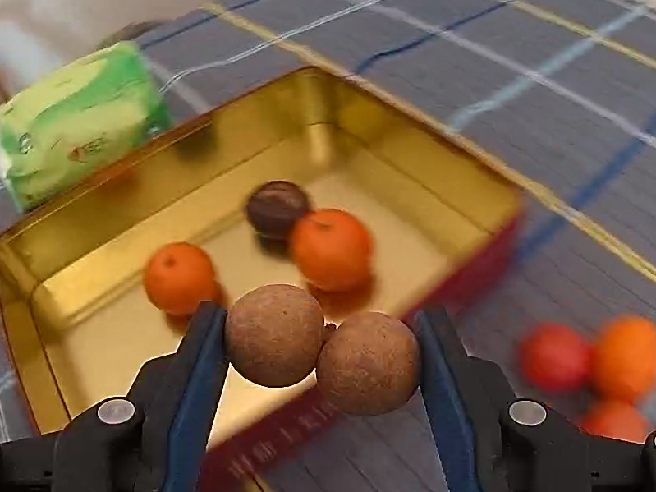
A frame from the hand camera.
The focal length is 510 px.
Determine the physical width of the large orange at (x=328, y=243). In metres, please. Return JSON.
=> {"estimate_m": 0.041}
